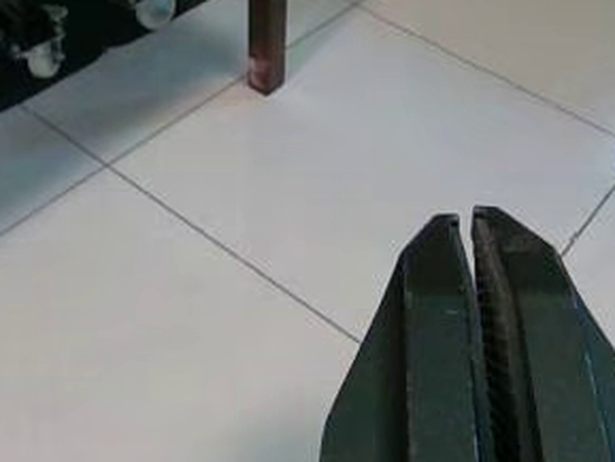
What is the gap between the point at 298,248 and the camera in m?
1.080

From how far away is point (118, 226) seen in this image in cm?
109.8

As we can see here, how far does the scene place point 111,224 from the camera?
1.097 m

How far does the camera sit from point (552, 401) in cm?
7.5

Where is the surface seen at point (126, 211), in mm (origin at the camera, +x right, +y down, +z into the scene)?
(-230, -28, 1115)

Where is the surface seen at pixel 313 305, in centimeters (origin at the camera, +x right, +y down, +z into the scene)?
(1.0, 8.5, 102.2)

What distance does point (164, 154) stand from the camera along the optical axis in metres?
1.187

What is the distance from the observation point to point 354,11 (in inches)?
56.32

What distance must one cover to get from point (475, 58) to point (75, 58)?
2.066 ft

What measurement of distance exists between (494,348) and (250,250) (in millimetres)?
995

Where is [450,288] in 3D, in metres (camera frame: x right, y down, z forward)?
(0.015, 0.006, 0.087)

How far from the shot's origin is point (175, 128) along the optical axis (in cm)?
122.3

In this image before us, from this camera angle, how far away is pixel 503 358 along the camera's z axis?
81mm

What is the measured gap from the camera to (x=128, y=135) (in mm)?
1211
